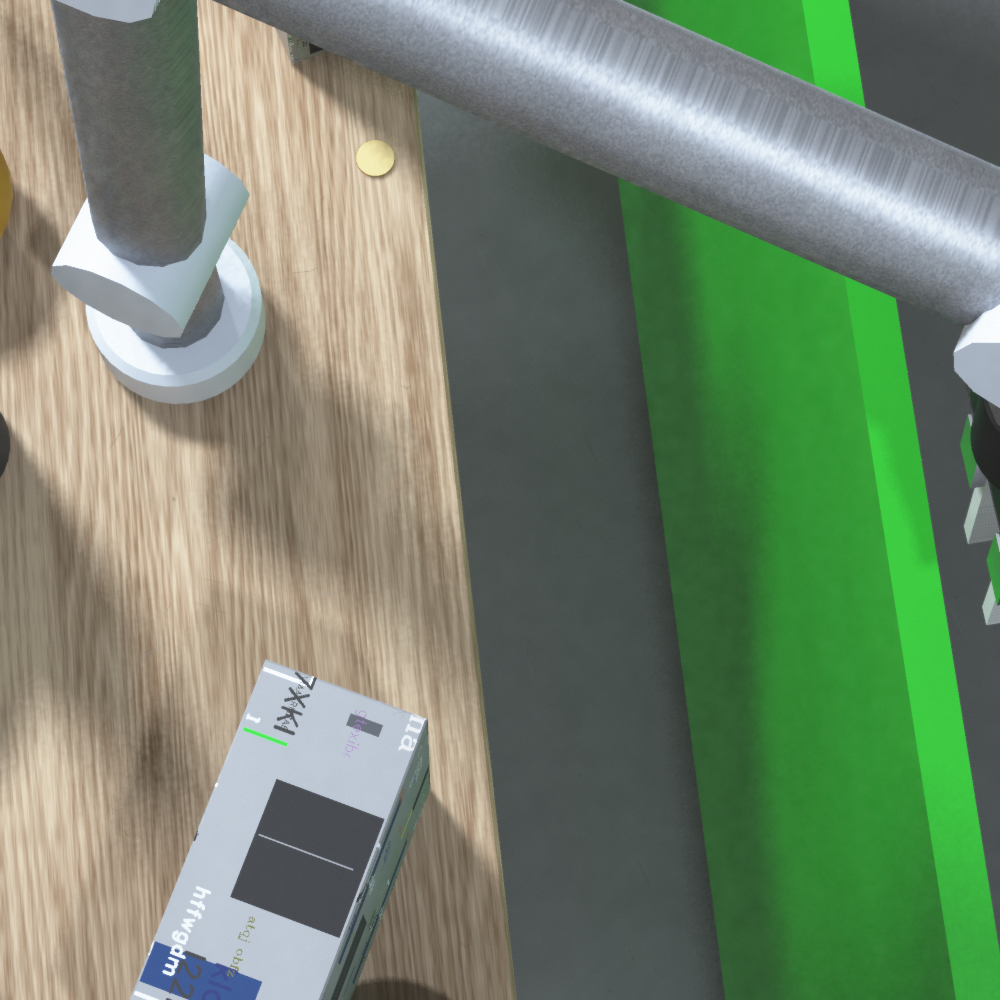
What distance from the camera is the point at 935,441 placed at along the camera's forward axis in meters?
1.78

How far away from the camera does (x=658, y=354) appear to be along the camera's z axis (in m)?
1.68

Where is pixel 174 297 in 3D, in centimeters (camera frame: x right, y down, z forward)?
(-13.1, -8.2, 96.9)

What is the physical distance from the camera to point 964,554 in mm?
1759

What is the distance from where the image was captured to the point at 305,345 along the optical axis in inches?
43.55

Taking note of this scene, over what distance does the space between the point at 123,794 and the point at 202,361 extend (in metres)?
0.19

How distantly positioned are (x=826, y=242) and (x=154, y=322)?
38.9 cm

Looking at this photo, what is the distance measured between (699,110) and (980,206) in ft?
0.28

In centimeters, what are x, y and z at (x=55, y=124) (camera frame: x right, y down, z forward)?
(-20.9, -17.6, 113.0)

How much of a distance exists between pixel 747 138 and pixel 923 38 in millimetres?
1246

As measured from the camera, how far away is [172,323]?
38.59 inches

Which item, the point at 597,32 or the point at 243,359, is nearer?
the point at 597,32

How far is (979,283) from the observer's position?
0.68 metres

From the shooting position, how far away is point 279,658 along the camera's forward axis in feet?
3.51

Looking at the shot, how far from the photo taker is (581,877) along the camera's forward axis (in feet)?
5.56

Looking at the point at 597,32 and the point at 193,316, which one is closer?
the point at 597,32

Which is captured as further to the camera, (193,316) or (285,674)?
(193,316)
